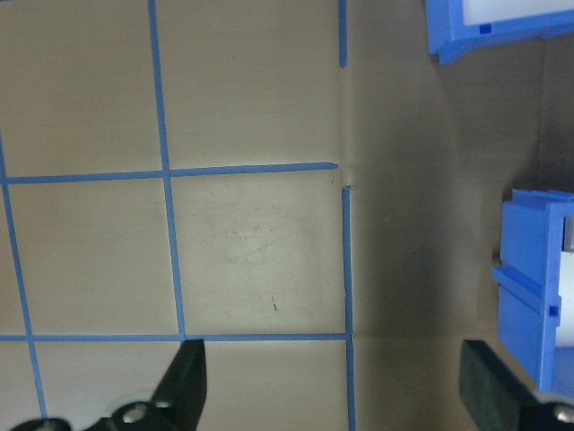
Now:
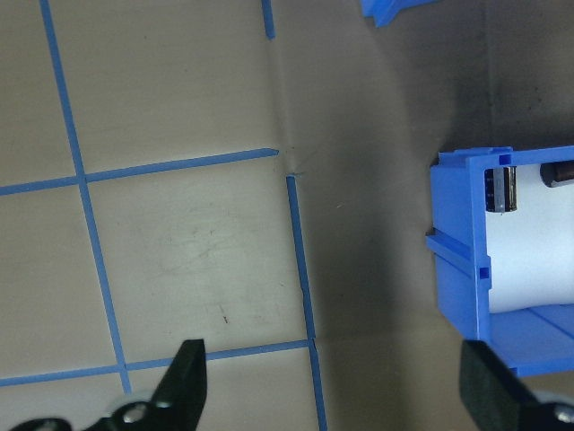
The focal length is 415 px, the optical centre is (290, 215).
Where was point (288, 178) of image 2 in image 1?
[343, 190]
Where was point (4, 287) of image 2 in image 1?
[92, 258]
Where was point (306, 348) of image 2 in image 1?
[343, 341]
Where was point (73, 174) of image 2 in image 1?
[160, 169]
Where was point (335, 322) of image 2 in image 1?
[372, 322]
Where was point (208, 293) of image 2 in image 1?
[263, 282]
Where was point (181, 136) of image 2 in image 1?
[255, 144]
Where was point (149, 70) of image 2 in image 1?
[233, 85]
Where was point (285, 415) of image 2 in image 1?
[318, 397]
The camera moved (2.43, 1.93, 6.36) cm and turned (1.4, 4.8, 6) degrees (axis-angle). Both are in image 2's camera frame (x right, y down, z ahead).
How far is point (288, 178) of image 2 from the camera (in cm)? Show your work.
Match in image 1: (343, 190)
Lens distortion: small
Corrected for the turn = (343, 190) rotated by (-1.4, -4.8, -6) degrees = (306, 197)
Disparity in y = 197 − 178 = 19 px
Pixels from centre = 197 − 215 = -18 px
Depth = (focal length × move down − pixels from centre × move ahead) ÷ disparity = (415 × 1.93 − (-18) × 6.36) ÷ 19 = (800.95 − (-114.48)) ÷ 19 = 915.43 ÷ 19 = 48.2 cm
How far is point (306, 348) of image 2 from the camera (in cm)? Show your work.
Match in image 1: (343, 341)
Lens distortion: small
Corrected for the turn = (343, 341) rotated by (-1.4, -4.8, -6) degrees = (322, 347)
Disparity in x = 322 − 306 = 16 px
Pixels from centre = 322 − 290 = 32 px
Depth = (focal length × move right − pixels from centre × move ahead) ÷ disparity = (415 × 2.43 − 32 × 6.36) ÷ 16 = (1008.45 − 203.52) ÷ 16 = 804.93 ÷ 16 = 50.3 cm
